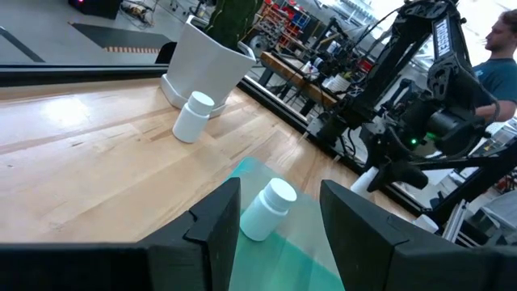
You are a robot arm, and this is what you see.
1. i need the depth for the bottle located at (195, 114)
The bottle located at (195, 114) sits about 38.2 centimeters away.
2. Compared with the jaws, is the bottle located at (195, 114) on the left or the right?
Left for the bottle located at (195, 114).
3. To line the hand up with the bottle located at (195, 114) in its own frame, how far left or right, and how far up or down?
Aligning the claw with the bottle located at (195, 114) in the tool frame takes 10.6 centimeters to the left and 2.9 centimeters down.
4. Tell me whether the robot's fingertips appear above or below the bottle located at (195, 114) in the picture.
The robot's fingertips appear below the bottle located at (195, 114) in the picture.
